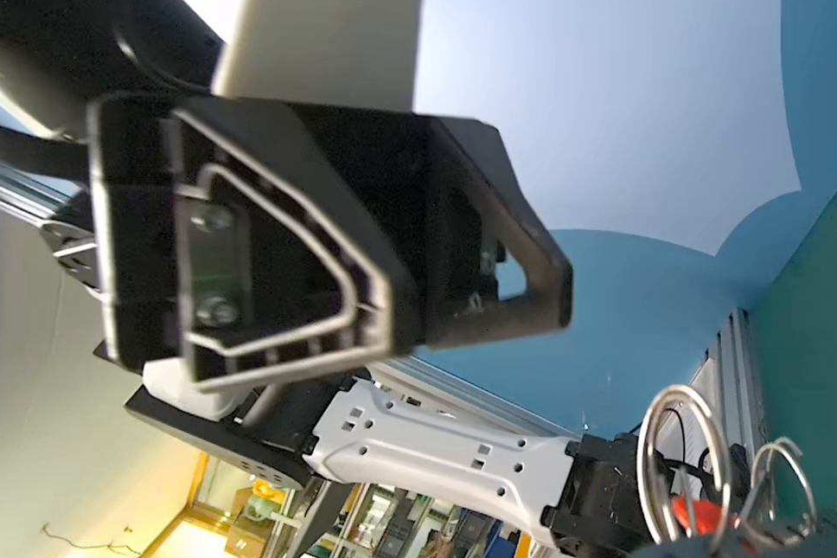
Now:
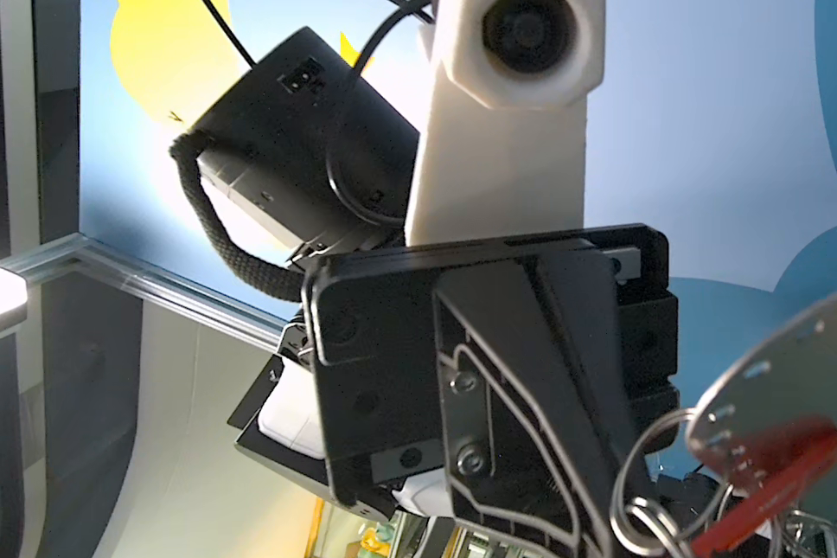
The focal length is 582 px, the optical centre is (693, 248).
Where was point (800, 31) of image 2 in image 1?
out of view
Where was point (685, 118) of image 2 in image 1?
[638, 65]
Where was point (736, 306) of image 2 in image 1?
[672, 267]
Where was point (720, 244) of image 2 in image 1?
[658, 204]
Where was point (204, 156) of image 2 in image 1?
moved
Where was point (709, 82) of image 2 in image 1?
[667, 29]
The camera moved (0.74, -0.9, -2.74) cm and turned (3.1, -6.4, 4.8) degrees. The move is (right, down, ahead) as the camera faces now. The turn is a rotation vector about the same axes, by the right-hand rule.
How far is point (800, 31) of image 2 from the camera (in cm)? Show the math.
Match in image 1: out of view, so can't triangulate
Depth by eye ≈ 62.0 cm
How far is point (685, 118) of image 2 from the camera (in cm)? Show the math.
Match in image 1: (638, 65)
Lens distortion: small, but non-square pixels can throw off triangulation
Depth by eye ≈ 67.0 cm
